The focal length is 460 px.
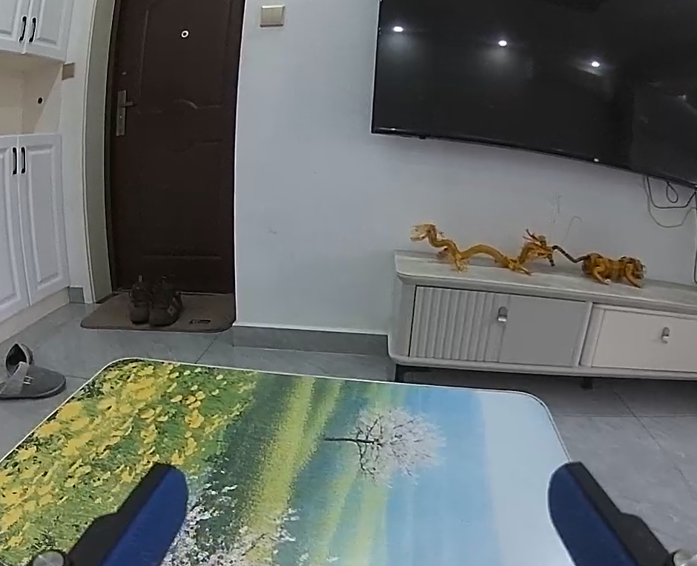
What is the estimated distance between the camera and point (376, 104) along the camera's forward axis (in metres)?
1.420

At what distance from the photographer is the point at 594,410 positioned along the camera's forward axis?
1358 mm

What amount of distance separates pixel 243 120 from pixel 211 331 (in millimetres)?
897

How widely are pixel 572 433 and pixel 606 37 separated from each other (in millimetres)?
1389

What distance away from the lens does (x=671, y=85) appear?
1288 mm

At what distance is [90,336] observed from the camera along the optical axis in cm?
180.0

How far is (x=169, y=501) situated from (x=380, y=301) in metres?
1.593

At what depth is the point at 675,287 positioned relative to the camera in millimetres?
1470

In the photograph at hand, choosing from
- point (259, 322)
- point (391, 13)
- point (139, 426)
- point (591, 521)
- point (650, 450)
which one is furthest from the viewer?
point (259, 322)

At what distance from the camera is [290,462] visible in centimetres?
40.5

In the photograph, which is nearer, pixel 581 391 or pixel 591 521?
pixel 591 521

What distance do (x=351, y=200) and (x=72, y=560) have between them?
5.136 ft

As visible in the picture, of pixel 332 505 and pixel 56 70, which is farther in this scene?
pixel 56 70

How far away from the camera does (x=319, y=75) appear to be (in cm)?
148.2

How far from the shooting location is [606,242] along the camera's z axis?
1.533m

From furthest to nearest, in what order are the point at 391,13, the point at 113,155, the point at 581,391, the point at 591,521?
1. the point at 113,155
2. the point at 581,391
3. the point at 391,13
4. the point at 591,521

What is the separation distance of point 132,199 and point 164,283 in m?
0.622

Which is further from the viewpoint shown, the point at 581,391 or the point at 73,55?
the point at 73,55

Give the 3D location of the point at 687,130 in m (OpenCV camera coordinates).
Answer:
(1.282, -0.636, 1.325)

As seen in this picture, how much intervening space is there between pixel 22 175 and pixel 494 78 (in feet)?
6.780

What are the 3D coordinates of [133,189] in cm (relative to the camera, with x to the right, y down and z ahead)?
(-117.9, -54.1, 228.4)

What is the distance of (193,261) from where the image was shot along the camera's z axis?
234.9 cm

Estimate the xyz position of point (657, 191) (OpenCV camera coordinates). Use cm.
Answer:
(119.5, -39.7, 146.5)
